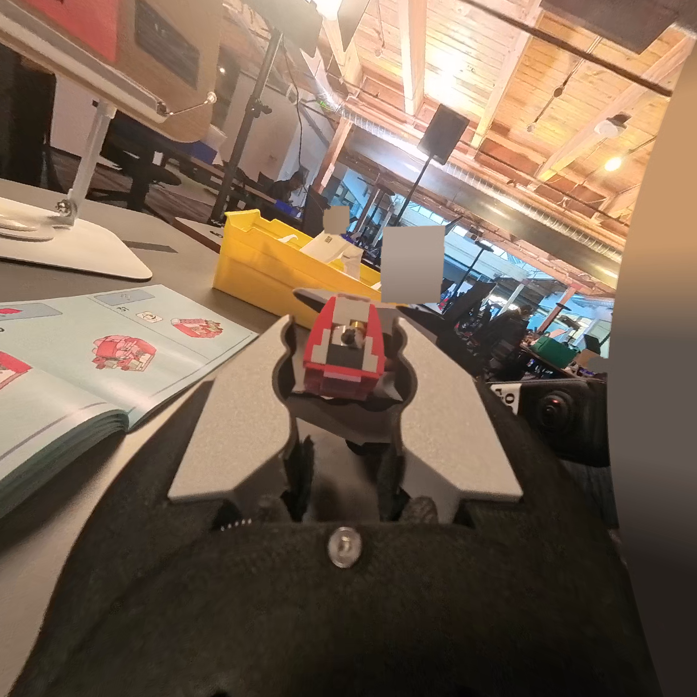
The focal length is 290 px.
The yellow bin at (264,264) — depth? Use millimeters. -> From the lens, the yellow bin at (264,264) is about 393 mm away.
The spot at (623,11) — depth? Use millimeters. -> From the lens, the spot at (623,11) is about 1632 mm away.
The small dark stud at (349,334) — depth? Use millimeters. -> From the lens, the small dark stud at (349,334) is about 125 mm away.
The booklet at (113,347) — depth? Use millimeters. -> From the lens, the booklet at (113,347) is about 209 mm away.
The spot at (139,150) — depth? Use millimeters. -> From the lens, the spot at (139,150) is about 2262 mm away.
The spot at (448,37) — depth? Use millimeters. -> From the lens, the spot at (448,37) is about 3591 mm away.
